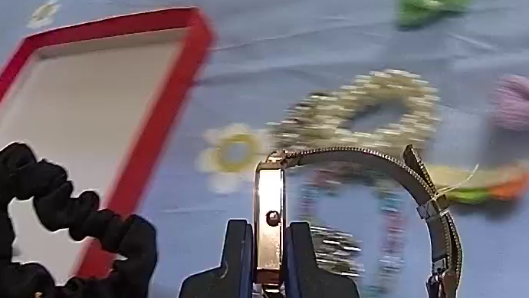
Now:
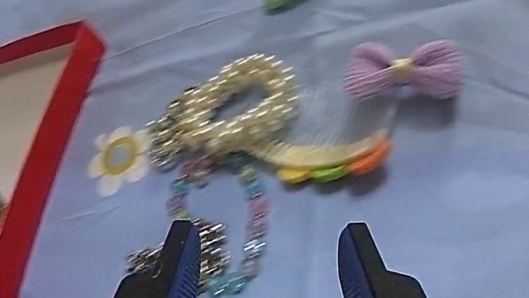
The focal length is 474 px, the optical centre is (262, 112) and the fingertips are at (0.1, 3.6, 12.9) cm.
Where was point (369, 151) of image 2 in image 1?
[513, 180]
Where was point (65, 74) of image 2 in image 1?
[179, 60]
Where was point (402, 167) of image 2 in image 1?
out of view
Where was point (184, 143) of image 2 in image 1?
[317, 149]
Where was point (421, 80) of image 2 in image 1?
out of view
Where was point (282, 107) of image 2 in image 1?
[427, 126]
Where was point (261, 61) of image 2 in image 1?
[401, 77]
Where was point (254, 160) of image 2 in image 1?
[392, 174]
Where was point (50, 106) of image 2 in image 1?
[164, 91]
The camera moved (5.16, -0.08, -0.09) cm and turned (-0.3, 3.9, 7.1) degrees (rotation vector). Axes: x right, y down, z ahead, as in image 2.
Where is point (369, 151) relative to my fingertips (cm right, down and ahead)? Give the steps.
Same point in image 1: (513, 180)
Lens distortion: too large to triangulate
Depth ≈ 18.1 cm
Right of the camera = (x - centre x) * depth / focal length = (369 - 262) * 18.1 / 474 = 4.1 cm
Down from the camera = (y - centre y) * depth / focal length = (151 - 112) * 18.1 / 474 = 1.5 cm
From the fingertips = (right, down, depth) - fingertips = (4.1, 1.5, 18.1) - (0.1, 3.6, 12.9) = (4.0, -2.1, 5.2) cm
If I closed now, would that point be between the fingertips? no
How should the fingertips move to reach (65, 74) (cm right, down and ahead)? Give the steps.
Same point in image 1: (179, 60)
Lens distortion: too large to triangulate
Depth ≈ 28.8 cm
Right of the camera ≈ -12.8 cm
Down from the camera ≈ -2.5 cm
From the fingertips = (right, down, depth) - fingertips = (-12.8, -2.5, 28.8) - (0.1, 3.6, 12.9) = (-12.9, -6.1, 15.9) cm
If I closed now, would that point be between the fingertips? no
